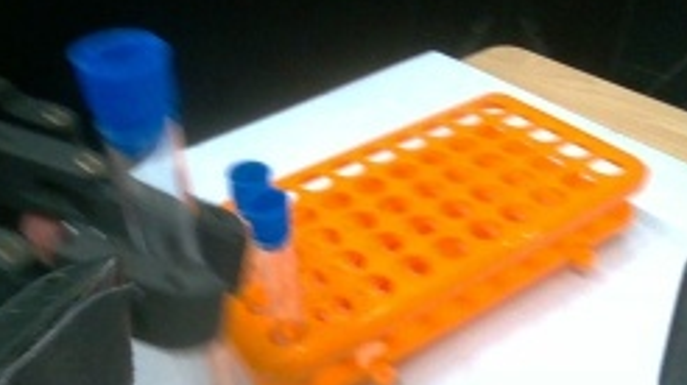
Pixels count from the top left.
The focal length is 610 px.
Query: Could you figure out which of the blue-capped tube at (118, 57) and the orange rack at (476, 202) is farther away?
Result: orange rack
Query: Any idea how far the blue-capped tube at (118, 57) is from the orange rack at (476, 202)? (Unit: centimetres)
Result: 23.7
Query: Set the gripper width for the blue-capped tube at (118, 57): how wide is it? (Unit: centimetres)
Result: 1.6
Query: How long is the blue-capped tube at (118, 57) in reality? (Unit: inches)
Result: 2.0
